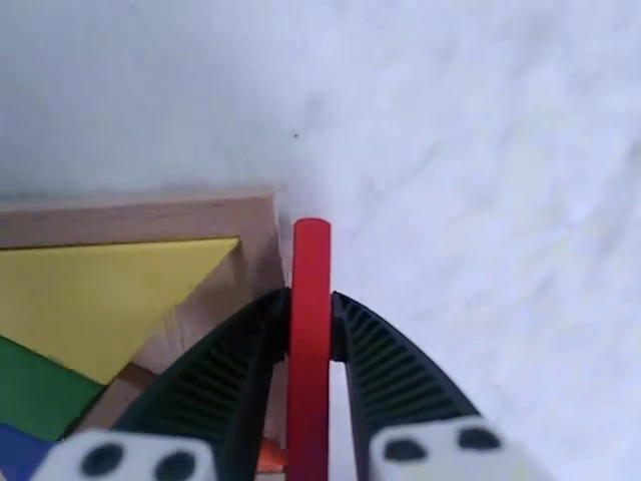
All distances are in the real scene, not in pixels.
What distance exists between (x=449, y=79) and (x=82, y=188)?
3.68 inches

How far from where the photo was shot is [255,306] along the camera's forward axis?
0.118 metres

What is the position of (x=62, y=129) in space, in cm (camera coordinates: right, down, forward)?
(-6.4, -2.6, 10.7)

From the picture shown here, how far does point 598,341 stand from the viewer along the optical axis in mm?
142

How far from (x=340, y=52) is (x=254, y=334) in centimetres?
6.8

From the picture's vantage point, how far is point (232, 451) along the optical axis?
8.0cm

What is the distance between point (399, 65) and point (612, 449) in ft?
0.536

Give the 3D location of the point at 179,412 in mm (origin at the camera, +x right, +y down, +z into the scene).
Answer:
(-28, 32, 84)

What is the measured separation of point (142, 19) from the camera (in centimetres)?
9.6

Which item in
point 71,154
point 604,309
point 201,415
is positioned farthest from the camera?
point 604,309

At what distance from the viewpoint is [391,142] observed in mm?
110

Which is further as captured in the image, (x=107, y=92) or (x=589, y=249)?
(x=589, y=249)

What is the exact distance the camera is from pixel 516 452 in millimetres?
74

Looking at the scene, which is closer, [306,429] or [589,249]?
[306,429]

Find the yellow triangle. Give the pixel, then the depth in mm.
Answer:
(95, 291), 119 mm

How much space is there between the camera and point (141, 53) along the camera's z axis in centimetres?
9.9

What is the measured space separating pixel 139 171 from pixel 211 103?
0.085 feet

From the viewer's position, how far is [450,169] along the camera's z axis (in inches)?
4.46
